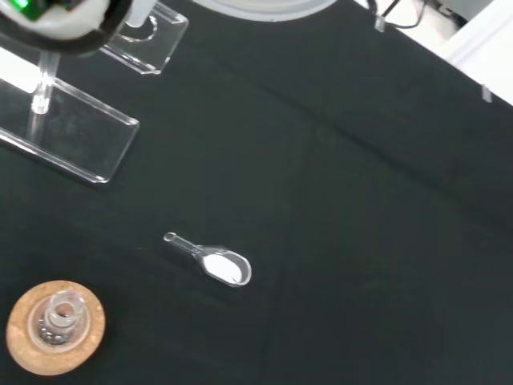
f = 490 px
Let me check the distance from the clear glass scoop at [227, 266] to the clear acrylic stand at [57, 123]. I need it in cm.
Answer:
24.3 cm
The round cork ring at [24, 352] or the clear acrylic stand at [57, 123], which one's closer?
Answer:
the round cork ring
